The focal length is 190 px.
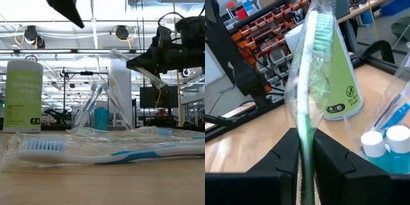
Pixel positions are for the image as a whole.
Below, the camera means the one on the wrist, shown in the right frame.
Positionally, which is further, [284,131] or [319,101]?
[284,131]

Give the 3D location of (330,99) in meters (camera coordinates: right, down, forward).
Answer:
(0.047, -0.007, 0.396)

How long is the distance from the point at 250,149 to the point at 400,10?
4.039 m

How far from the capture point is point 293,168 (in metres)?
0.061

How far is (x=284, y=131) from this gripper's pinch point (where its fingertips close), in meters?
0.380

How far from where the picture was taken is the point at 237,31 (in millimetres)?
2089

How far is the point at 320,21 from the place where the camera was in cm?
12.1

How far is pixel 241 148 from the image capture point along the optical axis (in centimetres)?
49.1

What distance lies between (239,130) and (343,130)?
1.181 feet

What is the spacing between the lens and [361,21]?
4.036 m

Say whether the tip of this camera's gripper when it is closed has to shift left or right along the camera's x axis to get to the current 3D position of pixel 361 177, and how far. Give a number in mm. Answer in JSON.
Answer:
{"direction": "right", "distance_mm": 17}

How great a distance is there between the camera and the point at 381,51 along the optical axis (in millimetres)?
612

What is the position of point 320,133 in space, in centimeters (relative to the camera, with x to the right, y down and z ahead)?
(0.7, 1.6, 9.7)

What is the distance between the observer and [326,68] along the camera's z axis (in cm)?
11.0

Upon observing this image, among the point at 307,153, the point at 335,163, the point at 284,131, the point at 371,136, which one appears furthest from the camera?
the point at 284,131

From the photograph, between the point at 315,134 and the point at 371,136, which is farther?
the point at 371,136

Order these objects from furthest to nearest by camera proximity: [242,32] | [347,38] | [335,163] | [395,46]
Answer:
[395,46] → [347,38] → [242,32] → [335,163]

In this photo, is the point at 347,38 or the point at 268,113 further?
the point at 347,38

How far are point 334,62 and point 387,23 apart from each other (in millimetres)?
3872

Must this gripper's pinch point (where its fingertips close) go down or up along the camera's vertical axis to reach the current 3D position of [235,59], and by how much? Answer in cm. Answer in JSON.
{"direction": "up", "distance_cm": 14.9}

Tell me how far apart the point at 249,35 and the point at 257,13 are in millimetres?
259

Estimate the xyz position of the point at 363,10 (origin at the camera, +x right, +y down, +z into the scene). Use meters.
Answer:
(0.568, -0.962, 1.983)

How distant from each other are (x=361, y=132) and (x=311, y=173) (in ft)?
0.977

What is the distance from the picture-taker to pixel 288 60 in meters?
2.162

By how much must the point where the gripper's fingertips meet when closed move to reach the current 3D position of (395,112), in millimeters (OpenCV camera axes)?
(112, -6, 134)

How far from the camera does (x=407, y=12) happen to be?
11.250ft

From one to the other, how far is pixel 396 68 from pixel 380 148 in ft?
1.093
